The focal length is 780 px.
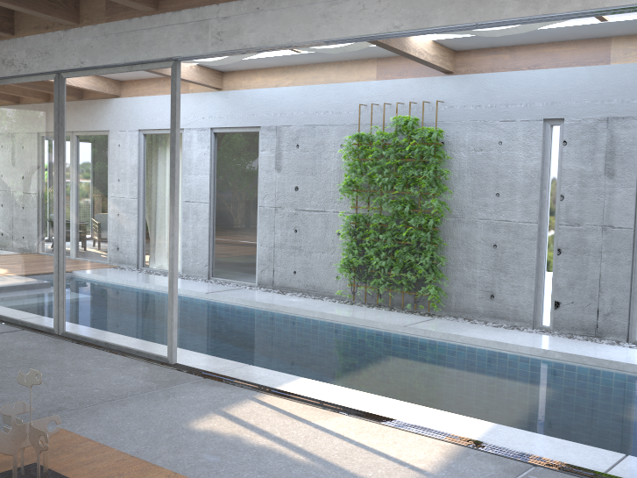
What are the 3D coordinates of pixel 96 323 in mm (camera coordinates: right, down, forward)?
(-2221, 843, 7794)

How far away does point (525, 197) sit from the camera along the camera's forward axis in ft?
30.3

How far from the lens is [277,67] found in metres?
11.8

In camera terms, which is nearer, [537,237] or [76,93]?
[76,93]

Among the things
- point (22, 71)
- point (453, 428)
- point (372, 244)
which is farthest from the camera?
point (372, 244)

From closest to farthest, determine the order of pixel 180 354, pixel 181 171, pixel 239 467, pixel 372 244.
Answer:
pixel 239 467, pixel 180 354, pixel 372 244, pixel 181 171

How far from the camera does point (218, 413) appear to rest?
5.67 metres

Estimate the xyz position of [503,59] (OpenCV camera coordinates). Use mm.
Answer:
(2249, -2185, 9446)

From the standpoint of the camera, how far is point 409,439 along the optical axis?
5212 mm

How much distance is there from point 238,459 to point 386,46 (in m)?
5.48

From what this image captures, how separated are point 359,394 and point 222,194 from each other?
6.87m

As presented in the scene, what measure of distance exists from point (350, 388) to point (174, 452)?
2156mm

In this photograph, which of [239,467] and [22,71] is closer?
[239,467]

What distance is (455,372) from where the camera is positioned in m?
7.35

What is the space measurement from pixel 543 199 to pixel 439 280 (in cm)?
164

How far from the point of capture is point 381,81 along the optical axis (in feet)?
34.3

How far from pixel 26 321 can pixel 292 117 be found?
4859 mm

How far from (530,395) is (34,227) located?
213 inches

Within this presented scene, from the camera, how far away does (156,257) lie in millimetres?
7164

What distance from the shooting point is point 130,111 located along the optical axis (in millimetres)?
7306

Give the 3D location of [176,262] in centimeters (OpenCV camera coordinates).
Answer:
(-128, 21, 702)

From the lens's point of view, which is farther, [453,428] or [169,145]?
[169,145]

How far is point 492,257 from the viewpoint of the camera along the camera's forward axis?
954cm
